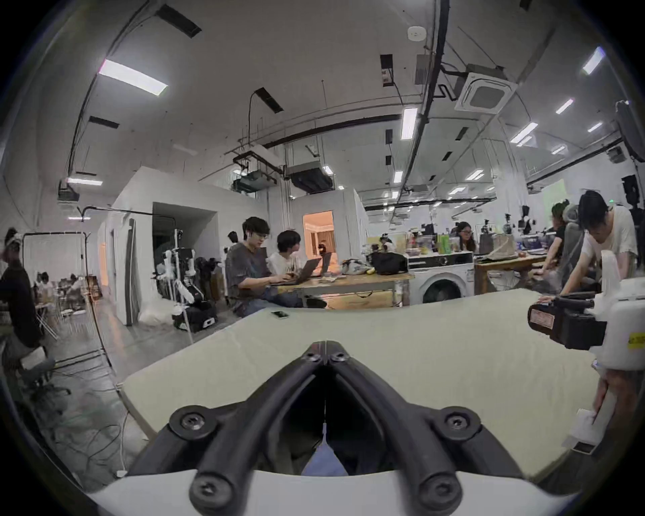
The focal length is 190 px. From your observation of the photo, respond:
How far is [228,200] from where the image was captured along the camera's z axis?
5.042 metres

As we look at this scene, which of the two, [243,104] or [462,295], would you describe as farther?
[243,104]

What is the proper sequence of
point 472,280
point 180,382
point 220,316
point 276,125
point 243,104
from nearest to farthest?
point 180,382
point 472,280
point 220,316
point 243,104
point 276,125

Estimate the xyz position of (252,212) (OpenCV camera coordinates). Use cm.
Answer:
(-233.3, -151.9, 594.8)

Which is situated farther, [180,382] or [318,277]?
[318,277]

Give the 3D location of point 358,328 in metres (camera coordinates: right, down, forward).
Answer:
(0.172, 0.343, 0.886)

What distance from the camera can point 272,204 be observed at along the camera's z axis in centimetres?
644.0

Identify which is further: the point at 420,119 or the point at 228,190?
the point at 228,190

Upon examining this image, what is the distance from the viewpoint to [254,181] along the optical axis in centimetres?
554.5

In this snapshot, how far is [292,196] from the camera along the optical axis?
693.3cm

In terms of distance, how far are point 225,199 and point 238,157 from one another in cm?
129.6

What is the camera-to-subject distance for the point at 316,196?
6.640m

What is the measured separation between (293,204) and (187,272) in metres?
4.830

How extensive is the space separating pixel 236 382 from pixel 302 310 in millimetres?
809

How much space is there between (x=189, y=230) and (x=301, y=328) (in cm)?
548.6

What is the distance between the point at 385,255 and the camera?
4.847 ft

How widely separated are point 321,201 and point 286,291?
570.9 centimetres

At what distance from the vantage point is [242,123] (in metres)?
4.544

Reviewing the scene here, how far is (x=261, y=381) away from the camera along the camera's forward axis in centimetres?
49.5

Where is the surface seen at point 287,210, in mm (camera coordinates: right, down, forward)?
(-1260, -1720, 6561)

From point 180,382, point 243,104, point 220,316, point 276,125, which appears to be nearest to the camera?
point 180,382

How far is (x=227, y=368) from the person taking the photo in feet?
1.823

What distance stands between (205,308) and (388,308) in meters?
2.682
